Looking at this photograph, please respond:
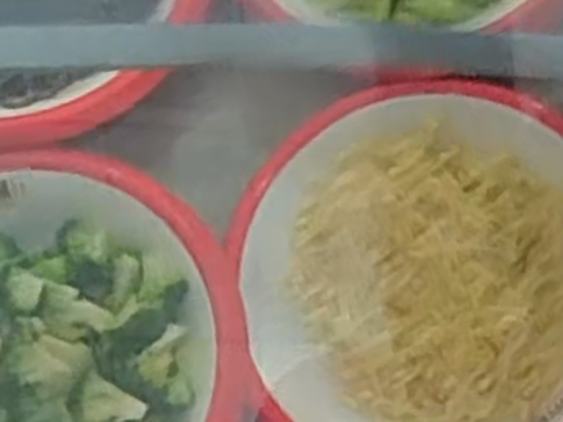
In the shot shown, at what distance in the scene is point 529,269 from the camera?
714 millimetres

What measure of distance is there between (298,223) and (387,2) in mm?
172

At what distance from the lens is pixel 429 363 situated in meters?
0.692

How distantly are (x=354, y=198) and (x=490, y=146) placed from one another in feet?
0.345

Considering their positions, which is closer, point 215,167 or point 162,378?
point 162,378

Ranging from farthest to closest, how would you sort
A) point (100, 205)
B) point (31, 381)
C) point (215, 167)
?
1. point (215, 167)
2. point (100, 205)
3. point (31, 381)

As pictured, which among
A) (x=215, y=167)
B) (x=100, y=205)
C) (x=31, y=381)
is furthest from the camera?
(x=215, y=167)

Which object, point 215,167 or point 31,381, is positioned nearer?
point 31,381

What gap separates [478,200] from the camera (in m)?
0.721

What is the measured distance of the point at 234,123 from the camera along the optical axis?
838mm

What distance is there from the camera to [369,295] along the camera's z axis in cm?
71.3

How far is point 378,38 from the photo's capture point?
1.774ft

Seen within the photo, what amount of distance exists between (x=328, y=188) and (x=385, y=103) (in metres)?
0.073

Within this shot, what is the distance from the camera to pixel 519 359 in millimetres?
683

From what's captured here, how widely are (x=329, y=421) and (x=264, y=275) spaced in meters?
0.116

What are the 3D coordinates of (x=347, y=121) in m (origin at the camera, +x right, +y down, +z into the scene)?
(0.048, -0.063, 0.734)

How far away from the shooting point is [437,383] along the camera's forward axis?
686 millimetres

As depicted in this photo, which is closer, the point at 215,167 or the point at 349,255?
the point at 349,255

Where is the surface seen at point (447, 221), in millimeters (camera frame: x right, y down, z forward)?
(114, 7, 702)

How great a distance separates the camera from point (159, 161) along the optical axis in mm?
839

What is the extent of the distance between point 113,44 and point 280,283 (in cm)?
25.9

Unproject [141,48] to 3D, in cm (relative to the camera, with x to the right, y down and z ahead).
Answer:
(-6.8, -8.0, 53.6)

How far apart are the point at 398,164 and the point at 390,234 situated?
53mm
